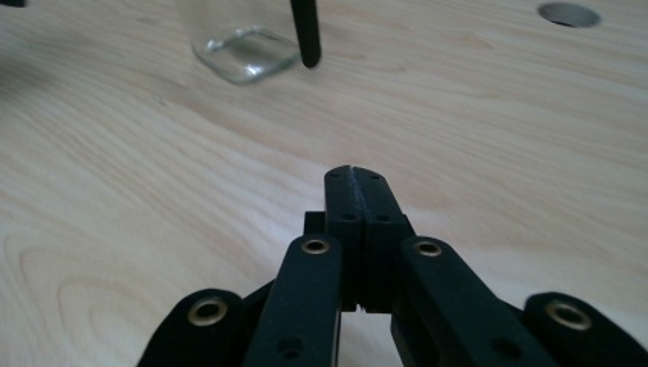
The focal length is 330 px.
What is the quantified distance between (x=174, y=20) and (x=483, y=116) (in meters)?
0.270

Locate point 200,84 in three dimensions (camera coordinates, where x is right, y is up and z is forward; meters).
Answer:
(-0.086, 0.069, 0.232)

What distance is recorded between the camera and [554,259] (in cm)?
14.4

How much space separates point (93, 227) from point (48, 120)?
10.5 cm

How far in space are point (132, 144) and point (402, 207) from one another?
0.160 m

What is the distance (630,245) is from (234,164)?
0.634 feet

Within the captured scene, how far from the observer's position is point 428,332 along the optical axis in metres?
0.062

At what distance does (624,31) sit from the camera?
26.6 cm

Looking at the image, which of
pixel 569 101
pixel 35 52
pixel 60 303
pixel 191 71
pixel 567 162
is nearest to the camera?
pixel 60 303

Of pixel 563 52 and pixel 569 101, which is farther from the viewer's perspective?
pixel 563 52

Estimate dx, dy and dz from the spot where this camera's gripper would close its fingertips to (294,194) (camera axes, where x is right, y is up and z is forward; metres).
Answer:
(-0.024, 0.001, 0.057)

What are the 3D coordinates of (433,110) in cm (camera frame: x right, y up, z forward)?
(6.9, 4.5, 20.9)

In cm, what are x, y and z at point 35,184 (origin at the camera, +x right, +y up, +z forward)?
(-15.7, -0.1, 18.0)

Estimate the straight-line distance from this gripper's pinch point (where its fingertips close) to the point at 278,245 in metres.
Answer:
0.053

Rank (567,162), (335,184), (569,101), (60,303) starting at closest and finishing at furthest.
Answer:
(335,184), (60,303), (567,162), (569,101)

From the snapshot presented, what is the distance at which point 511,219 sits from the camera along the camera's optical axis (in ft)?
0.515

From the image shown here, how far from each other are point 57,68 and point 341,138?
0.229m

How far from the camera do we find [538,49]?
9.90 inches

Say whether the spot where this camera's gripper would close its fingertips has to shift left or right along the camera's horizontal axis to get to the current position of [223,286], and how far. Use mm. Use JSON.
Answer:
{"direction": "left", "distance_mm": 51}

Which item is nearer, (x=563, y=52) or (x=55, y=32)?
(x=563, y=52)

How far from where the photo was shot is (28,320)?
0.438 feet

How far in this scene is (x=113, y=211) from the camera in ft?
0.545

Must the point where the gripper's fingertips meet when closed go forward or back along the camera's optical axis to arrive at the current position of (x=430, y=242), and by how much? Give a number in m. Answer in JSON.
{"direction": "back", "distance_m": 0.037}

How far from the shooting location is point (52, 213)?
0.547 ft

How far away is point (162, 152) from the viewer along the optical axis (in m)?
0.191

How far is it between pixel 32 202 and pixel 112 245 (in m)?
0.059
